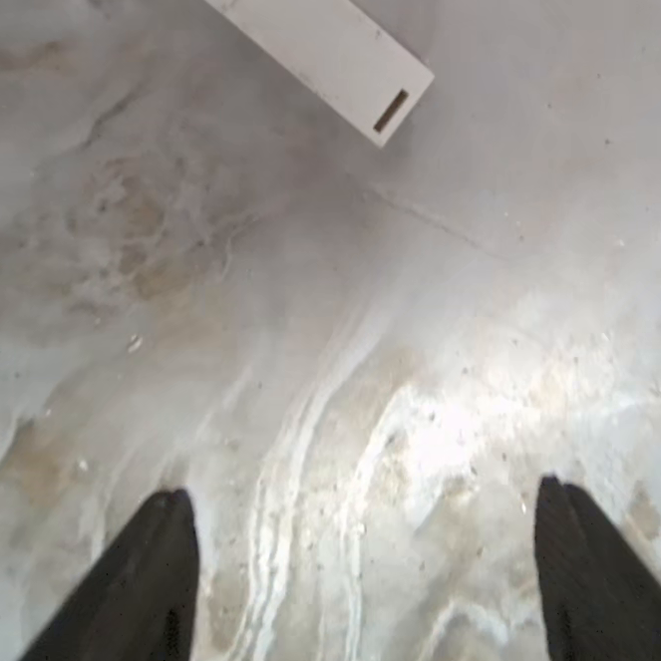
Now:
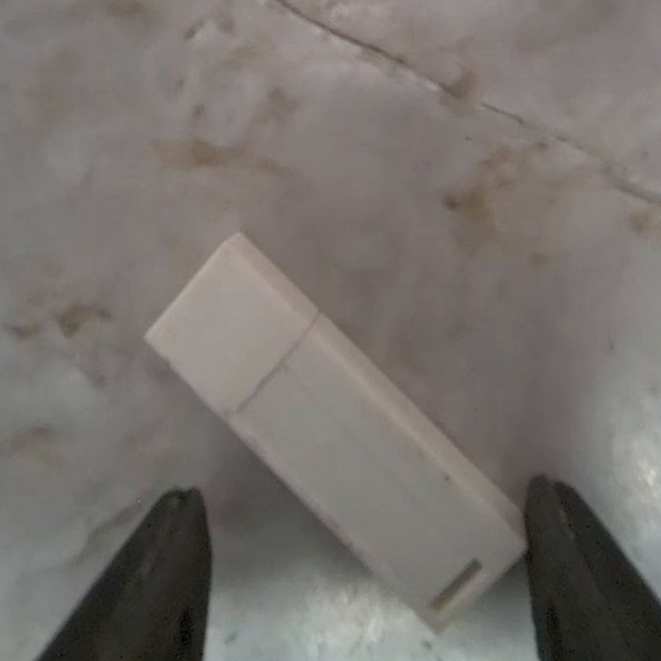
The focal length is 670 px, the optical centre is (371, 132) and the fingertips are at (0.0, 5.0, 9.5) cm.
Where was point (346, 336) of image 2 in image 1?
out of view
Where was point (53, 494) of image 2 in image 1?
[64, 94]
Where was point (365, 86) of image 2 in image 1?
out of view
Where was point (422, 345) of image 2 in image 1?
out of view
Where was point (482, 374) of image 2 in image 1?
out of view
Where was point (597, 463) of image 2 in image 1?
[455, 28]
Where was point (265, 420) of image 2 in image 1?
[250, 10]
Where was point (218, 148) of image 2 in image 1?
out of view
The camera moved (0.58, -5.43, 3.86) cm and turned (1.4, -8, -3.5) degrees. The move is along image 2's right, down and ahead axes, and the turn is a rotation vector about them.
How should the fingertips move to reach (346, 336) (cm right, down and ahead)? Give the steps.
Same point in image 1: out of view, so can't triangulate
Depth by eye ≈ 8.9 cm
Right of the camera ≈ -0.3 cm
Down from the camera ≈ 2.5 cm
Offset = (right, down, depth) − fingertips = (-0.3, 2.5, 8.9) − (0.0, 5.0, 9.5) = (-0.3, -2.5, -0.6) cm
Would closing now pinch that exact spot? no
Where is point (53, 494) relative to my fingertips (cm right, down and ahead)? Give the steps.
Same point in image 1: (64, 94)
Lens distortion: small
Without the rotation = (64, 94) rotated by (-1.4, 8, 3.5) degrees = (174, 97)
Parallax in y = 97 − 494 = -397 px
Pixels from centre = 97 − 132 = -35 px
Depth = (focal length × move down − pixels from centre × move ahead) / parallax = (670 × (-5.43) − (-35) × 3.86) / (-397) = (-3638.1 − (-135.1)) / (-397) = -3503 / (-397) = 8.8 cm
Right of the camera ≈ -4.2 cm
Down from the camera ≈ 4.4 cm
Offset = (right, down, depth) − fingertips = (-4.2, 4.4, 8.8) − (0.0, 5.0, 9.5) = (-4.2, -0.6, -0.7) cm
Would closing now pinch that exact spot? maybe
